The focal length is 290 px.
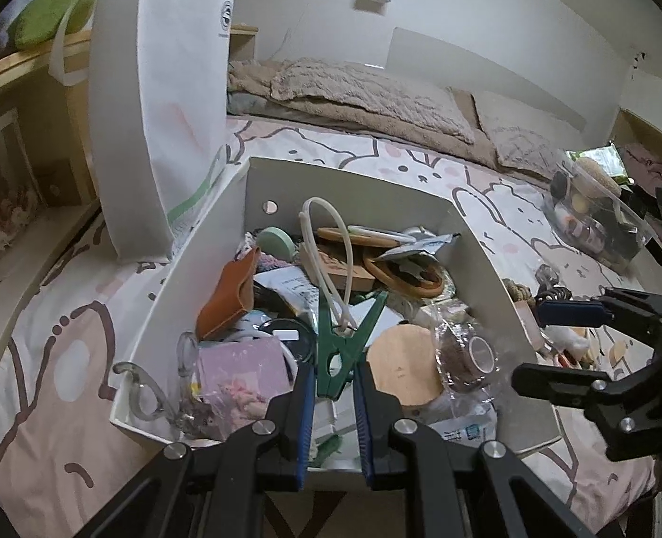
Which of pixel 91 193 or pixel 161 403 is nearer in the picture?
pixel 161 403

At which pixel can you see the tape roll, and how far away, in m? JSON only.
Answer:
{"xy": [470, 357], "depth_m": 0.180}

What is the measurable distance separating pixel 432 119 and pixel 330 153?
0.435 metres

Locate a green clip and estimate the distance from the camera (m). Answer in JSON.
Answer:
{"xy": [339, 347], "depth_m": 0.115}

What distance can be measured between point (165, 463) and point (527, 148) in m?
1.211

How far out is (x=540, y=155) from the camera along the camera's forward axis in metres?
0.831

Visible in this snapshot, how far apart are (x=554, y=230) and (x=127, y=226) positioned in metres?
0.932

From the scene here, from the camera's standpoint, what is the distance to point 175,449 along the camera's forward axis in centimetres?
6.2

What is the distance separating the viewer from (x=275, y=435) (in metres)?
0.072

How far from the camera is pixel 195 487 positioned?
0.057 meters

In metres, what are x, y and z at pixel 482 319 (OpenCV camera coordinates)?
(0.147, 0.046, 0.253)

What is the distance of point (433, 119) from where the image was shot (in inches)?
32.37

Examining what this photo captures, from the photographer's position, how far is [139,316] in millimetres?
250

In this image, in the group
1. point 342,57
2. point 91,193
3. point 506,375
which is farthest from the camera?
point 342,57

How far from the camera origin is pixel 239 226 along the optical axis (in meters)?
0.335

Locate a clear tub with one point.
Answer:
(595,219)

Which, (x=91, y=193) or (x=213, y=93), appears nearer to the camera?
(x=213, y=93)

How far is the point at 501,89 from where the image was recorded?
1001 millimetres

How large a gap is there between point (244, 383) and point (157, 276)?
0.194 meters

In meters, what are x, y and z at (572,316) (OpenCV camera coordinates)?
(0.173, 0.029, 0.154)
